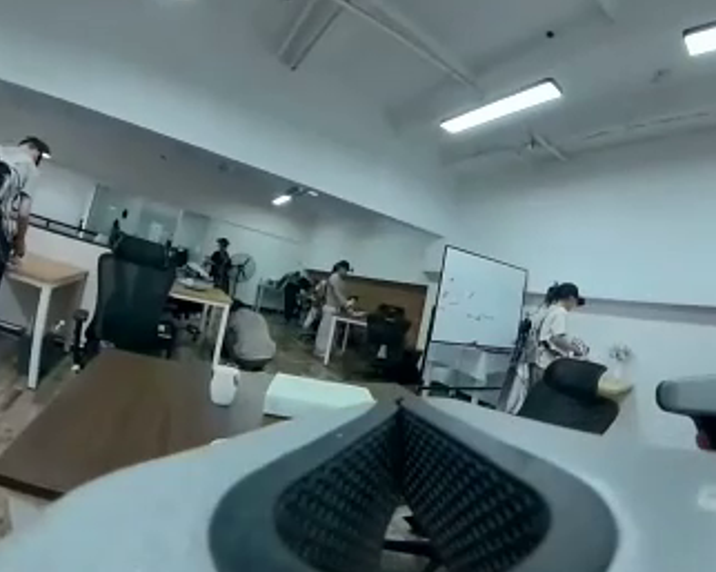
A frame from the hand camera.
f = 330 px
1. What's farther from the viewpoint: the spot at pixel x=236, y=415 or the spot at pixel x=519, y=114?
spot at pixel x=519, y=114
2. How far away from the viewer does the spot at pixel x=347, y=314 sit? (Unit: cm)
517
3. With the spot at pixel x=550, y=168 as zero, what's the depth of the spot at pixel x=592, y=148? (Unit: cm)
-47
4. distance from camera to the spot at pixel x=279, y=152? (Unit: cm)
343
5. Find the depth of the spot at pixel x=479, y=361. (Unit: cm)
335
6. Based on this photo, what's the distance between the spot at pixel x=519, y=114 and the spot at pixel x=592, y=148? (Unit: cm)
91
